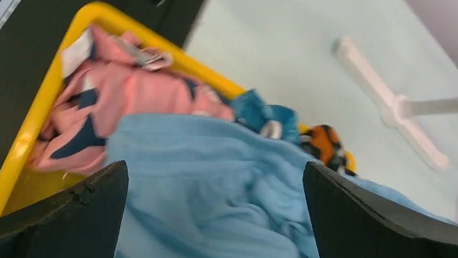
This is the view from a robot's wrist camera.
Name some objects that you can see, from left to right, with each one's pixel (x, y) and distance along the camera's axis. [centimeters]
1. pink and navy cloth: [107, 77]; 26.2 cm
2. orange and black cloth: [321, 142]; 38.0 cm

